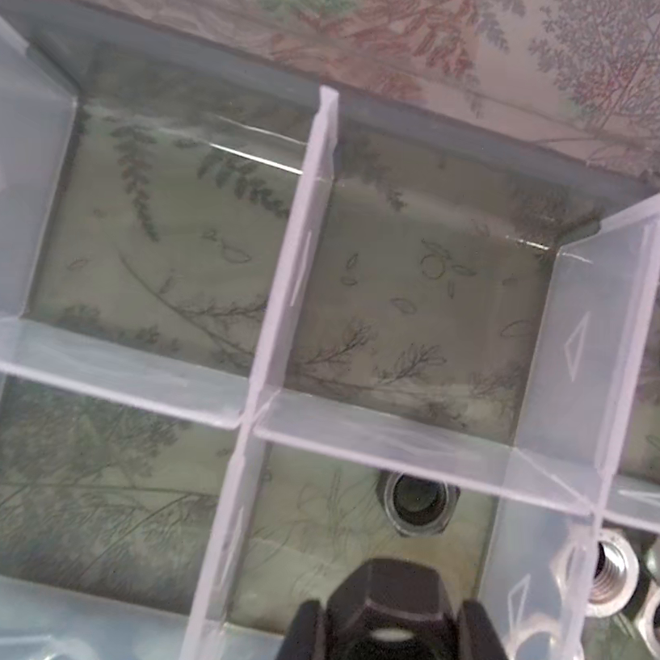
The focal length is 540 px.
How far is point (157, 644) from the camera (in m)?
0.140
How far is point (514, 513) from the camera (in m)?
0.151
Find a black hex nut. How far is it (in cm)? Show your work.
Position in the image: (389, 606)
Endpoints: (329, 637), (457, 635)
Size in the image = sqrt((457 - 329)^2 + (637 - 635)^2) = 128 px
Actual size ≈ 2.1 cm
Distance from the camera = focal length * actual size / size in the image = 540 * 2.1 / 128 = 8.9 cm
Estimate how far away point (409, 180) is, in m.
0.153
